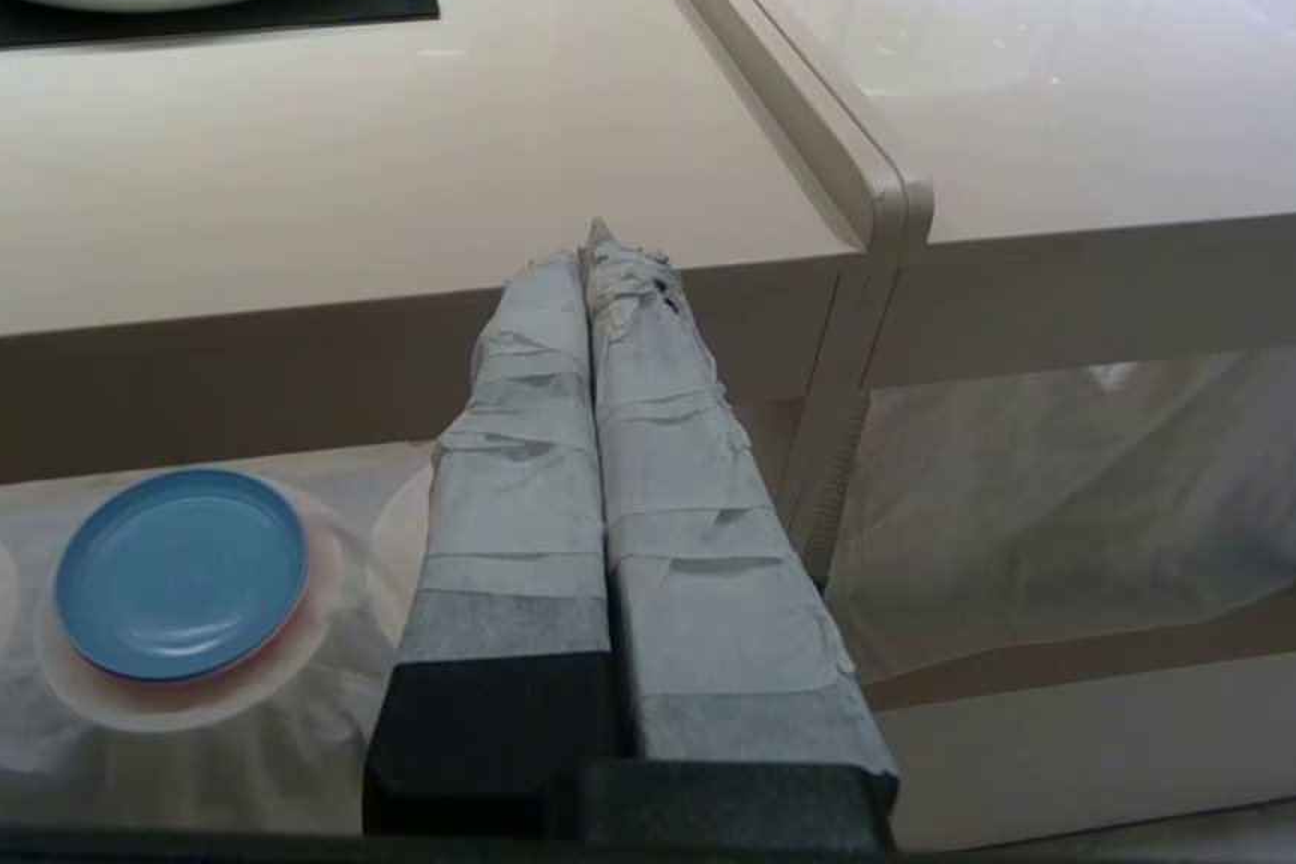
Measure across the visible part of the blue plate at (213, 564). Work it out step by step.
Actual span ≈ 19.0 cm
Opposite edges: (60, 616), (303, 535)
Span in the image = √((303 − 60)² + (616 − 535)²) = 256 px
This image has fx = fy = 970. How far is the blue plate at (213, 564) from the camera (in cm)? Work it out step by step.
Depth = focal length × actual span / span in the image = 970 × 19.0 / 256 = 72.0 cm
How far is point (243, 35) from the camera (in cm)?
59.1
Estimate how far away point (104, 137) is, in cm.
50.2
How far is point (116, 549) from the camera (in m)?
0.79
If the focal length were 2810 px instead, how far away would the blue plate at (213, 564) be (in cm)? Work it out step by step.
Depth = focal length × actual span / span in the image = 2810 × 19.0 / 256 = 208.6 cm
